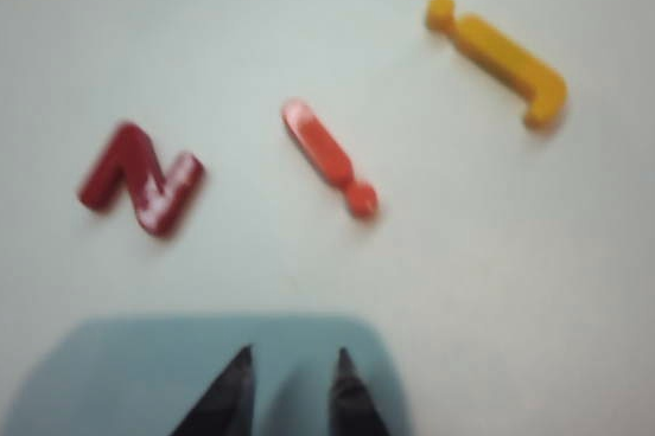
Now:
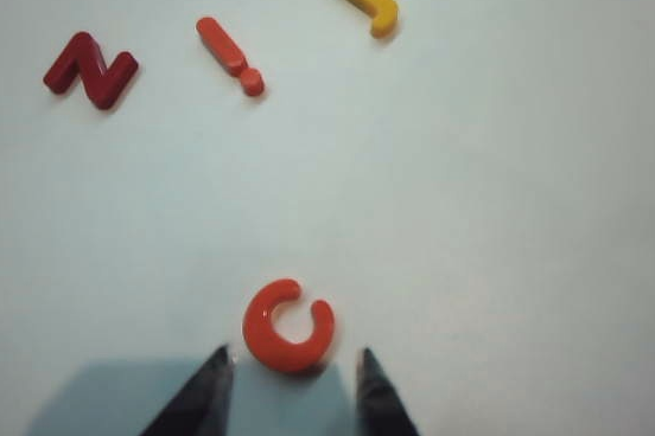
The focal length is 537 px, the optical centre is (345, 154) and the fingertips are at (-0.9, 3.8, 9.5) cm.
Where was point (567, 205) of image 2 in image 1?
out of view
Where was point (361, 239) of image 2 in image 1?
out of view
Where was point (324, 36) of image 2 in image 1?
[457, 125]
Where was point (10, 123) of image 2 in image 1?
[33, 255]
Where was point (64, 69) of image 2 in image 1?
[104, 176]
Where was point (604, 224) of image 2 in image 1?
out of view
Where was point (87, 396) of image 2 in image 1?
out of view
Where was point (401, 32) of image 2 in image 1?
[568, 121]
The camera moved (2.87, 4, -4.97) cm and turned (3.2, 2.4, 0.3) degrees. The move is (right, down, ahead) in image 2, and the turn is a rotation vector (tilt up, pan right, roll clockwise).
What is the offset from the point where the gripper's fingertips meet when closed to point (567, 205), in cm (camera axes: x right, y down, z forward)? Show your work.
Match in image 1: out of view, so can't triangulate
Estimated depth: about 15.7 cm
Right of the camera = (x - centre x) * depth / focal length = (567 - 345) * 15.7 / 537 = 6.5 cm
Down from the camera = (y - centre y) * depth / focal length = (205 - 154) * 15.7 / 537 = 1.5 cm
Offset = (right, down, depth) - fingertips = (6.5, 1.5, 15.7) - (-0.9, 3.8, 9.5) = (7.4, -2.3, 6.2) cm
If I closed now, would that point be between the fingertips? no
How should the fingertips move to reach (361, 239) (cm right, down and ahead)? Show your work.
Match in image 1: out of view, so can't triangulate
Estimated depth: about 15.5 cm
Right of the camera = (x - centre x) * depth / focal length = (361 - 345) * 15.5 / 537 = 0.5 cm
Down from the camera = (y - centre y) * depth / focal length = (239 - 154) * 15.5 / 537 = 2.5 cm
Offset = (right, down, depth) - fingertips = (0.5, 2.5, 15.5) - (-0.9, 3.8, 9.5) = (1.4, -1.3, 6.0) cm
If I closed now, would that point be between the fingertips? no
